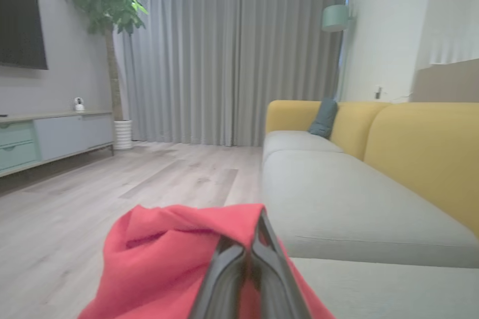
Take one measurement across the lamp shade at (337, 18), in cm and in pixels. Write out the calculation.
Physical size ≈ 27.8 cm
Opposite edges: (322, 18), (348, 18)
Size in pixels = 348 - 322 = 26 px
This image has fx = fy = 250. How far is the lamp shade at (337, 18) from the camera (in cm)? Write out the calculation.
Depth = focal length · physical size / size in pixels = 250 · 27.8 / 26 = 267.3 cm
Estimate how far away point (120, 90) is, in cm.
334.4
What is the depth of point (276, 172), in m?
1.119
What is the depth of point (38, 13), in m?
2.000
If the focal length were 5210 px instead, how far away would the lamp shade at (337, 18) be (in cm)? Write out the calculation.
Depth = focal length · physical size / size in pixels = 5210 · 27.8 / 26 = 5570.7 cm
